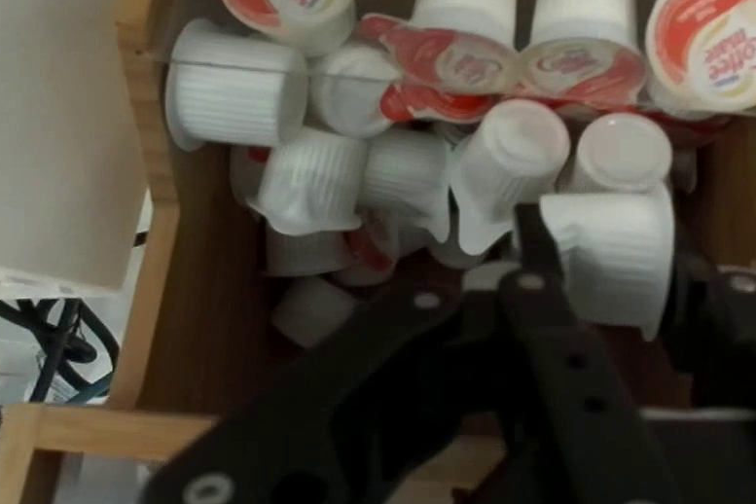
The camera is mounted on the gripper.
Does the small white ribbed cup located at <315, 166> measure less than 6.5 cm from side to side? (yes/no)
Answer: yes
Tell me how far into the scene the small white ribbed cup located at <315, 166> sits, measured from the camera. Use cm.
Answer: 20.4 cm
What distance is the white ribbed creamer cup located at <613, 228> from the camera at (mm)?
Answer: 160 mm
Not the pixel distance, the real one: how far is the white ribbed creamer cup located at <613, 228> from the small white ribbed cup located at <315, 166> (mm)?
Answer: 89 mm
